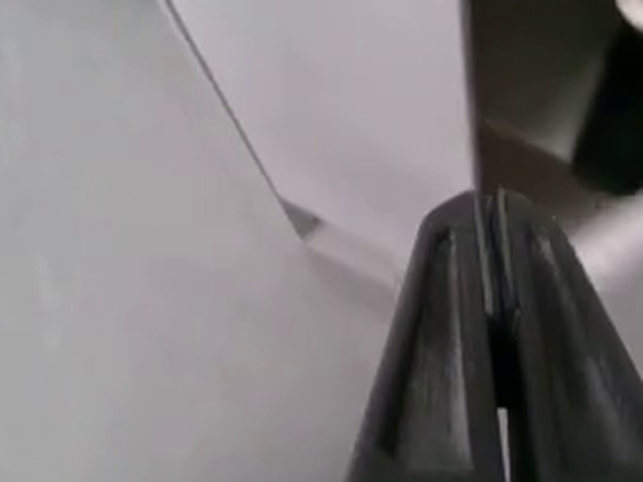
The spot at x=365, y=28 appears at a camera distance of 508 millimeters.
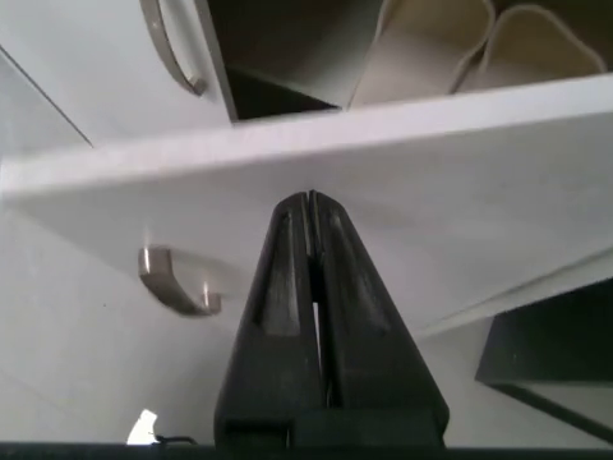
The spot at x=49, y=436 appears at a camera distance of 885 millimeters.
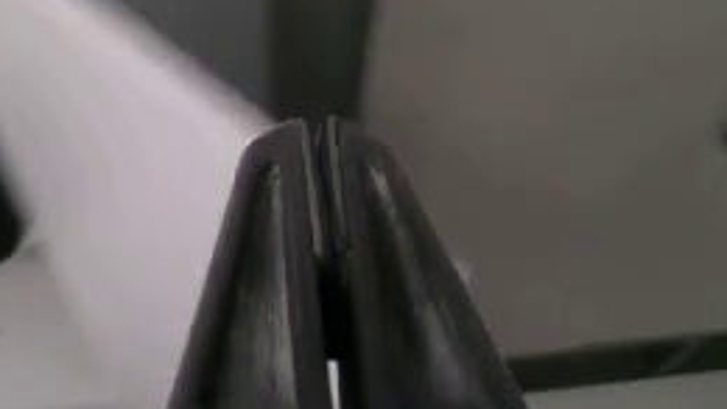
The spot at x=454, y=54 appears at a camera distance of 492 millimeters.
